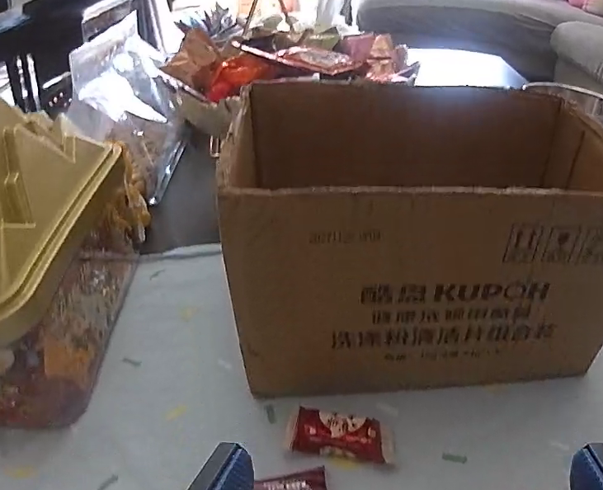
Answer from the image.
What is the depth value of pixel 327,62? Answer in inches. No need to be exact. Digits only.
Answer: 21
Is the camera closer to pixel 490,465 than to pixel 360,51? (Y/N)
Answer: Y
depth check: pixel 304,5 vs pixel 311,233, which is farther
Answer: pixel 304,5
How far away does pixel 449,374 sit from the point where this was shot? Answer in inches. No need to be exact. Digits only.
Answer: 12
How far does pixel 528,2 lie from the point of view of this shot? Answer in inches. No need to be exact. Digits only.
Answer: 67
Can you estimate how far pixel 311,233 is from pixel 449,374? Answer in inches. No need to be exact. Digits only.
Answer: 5
